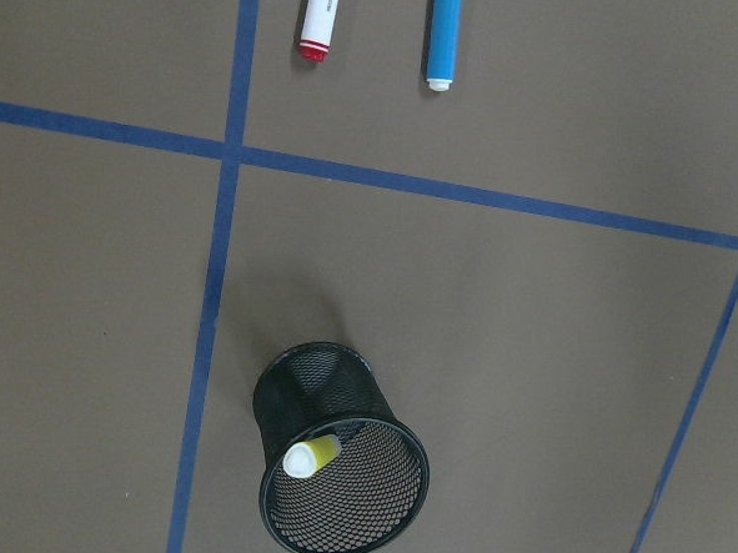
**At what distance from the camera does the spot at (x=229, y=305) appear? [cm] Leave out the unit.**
35.3

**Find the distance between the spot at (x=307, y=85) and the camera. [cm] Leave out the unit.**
32.7

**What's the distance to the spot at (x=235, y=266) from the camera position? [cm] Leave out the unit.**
34.7

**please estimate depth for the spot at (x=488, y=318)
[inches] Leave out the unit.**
15.9

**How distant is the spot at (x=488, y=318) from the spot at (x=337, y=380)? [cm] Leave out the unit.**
12.3

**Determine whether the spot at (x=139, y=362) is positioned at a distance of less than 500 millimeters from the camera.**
Yes

